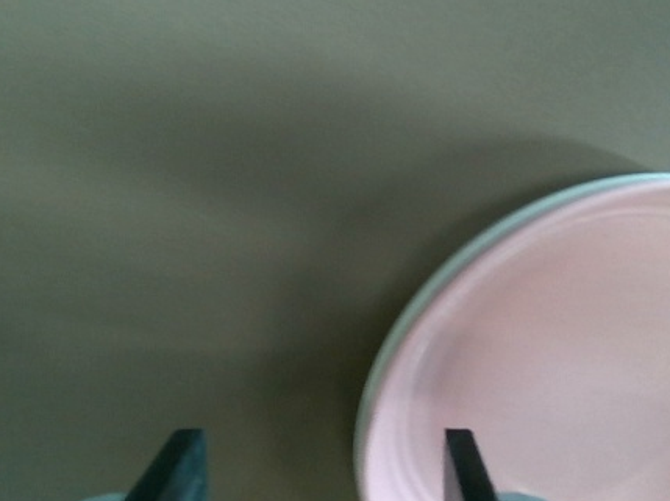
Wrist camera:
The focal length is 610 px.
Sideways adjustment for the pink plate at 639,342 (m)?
0.124 metres to the right.
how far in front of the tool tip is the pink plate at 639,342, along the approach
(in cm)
Around 8.4 centimetres.
